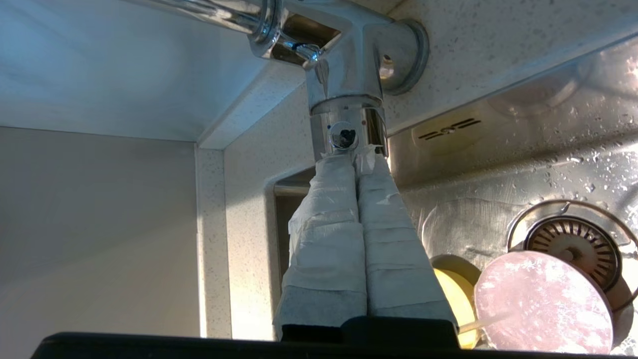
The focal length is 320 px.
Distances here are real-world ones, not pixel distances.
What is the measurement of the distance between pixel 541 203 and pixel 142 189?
0.559m

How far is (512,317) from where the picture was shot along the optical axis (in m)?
0.333

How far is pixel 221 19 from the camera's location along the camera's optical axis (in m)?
0.166

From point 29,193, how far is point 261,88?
0.382 meters

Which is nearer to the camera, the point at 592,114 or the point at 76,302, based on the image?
the point at 592,114

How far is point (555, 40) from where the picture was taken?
150mm

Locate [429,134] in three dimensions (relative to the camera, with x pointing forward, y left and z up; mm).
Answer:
(255, -87, 36)

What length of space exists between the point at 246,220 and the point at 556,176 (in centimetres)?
39.0

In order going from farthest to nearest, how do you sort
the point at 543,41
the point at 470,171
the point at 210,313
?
1. the point at 210,313
2. the point at 470,171
3. the point at 543,41

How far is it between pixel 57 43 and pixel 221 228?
13.92 inches

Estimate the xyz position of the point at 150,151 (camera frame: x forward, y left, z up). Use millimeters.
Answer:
(540, 282, 47)

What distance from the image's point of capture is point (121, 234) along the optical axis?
0.504 m

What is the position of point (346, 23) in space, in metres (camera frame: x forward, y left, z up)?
(0.179, -0.015, 0.086)

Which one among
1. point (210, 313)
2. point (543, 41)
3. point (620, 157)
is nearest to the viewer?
point (543, 41)

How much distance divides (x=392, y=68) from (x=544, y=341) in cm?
30.6

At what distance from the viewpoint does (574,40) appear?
0.143 meters

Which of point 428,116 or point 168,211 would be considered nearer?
point 428,116

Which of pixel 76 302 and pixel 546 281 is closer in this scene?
pixel 546 281

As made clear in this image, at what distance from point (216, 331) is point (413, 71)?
1.658ft

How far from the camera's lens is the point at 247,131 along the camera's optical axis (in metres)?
0.459

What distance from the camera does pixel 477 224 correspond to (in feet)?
1.295

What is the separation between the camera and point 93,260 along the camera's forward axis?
481mm

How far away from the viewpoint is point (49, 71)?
31.9cm
